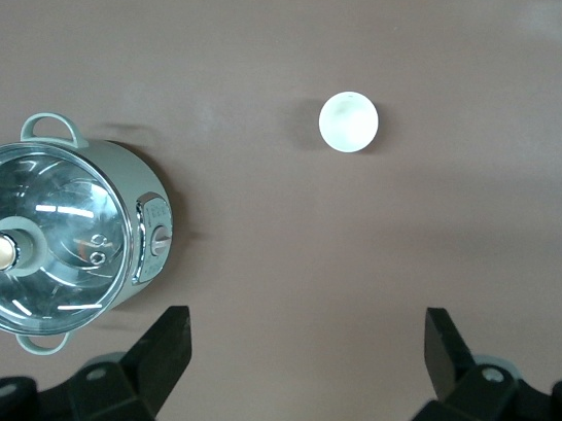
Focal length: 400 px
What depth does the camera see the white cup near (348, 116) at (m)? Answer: 0.530 meters
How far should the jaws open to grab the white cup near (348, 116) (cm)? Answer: 7.7 centimeters
